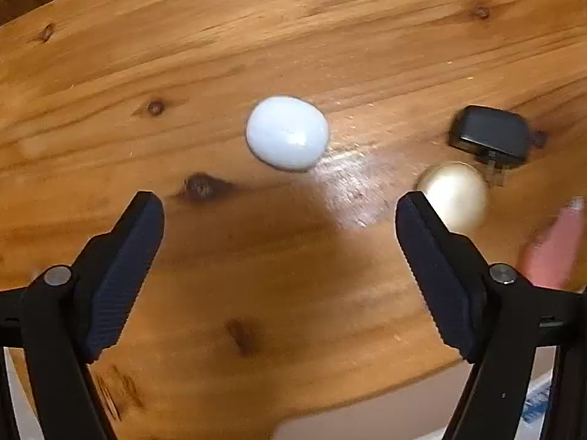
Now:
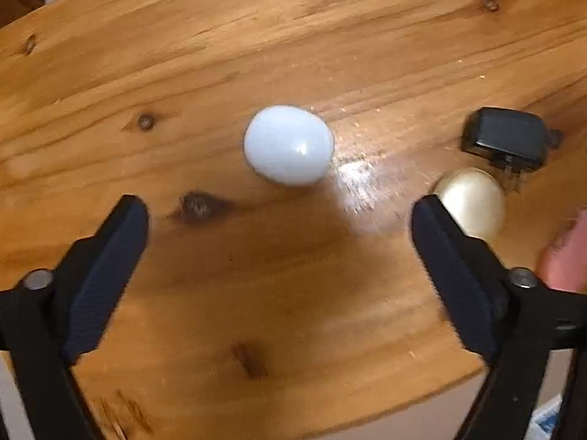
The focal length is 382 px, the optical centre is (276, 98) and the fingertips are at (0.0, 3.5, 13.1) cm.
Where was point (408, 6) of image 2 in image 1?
[405, 10]
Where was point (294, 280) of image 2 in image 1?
[289, 261]
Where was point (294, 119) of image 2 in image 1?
[294, 109]
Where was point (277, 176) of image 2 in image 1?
[275, 161]
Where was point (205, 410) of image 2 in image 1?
[198, 387]
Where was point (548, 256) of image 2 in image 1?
[529, 251]
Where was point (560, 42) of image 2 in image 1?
[550, 48]
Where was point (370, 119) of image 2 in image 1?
[364, 112]
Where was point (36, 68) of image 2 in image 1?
[50, 56]
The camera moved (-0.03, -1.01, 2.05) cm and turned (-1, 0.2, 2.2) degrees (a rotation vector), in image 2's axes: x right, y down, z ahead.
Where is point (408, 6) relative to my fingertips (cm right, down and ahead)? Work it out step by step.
Same point in image 1: (405, 10)
Lens distortion: small
Corrected for the turn = (405, 10) rotated by (1, -0.2, -2.2) degrees = (400, -2)
Shift in x = 400 - 408 = -8 px, too small to triangulate
Depth by eye: about 25.7 cm
Right of the camera: about 9.5 cm
Down from the camera: about -6.6 cm
Offset = (right, down, depth) - fingertips = (9.5, -6.6, 25.7) - (0.0, 3.5, 13.1) = (9.5, -10.1, 12.6) cm
Between the fingers? no
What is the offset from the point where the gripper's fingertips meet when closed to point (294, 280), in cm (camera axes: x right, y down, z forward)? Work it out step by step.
Same point in image 1: (289, 261)
Lens distortion: too large to triangulate
Depth by eye: about 22.0 cm
Right of the camera: about 1.1 cm
Down from the camera: about 11.4 cm
Offset = (right, down, depth) - fingertips = (1.1, 11.4, 22.0) - (0.0, 3.5, 13.1) = (1.1, 7.9, 8.9) cm
Between the fingers? no
